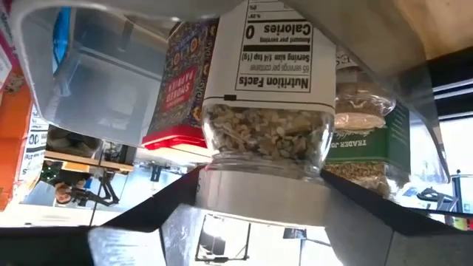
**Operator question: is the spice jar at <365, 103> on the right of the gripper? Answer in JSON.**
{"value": true}

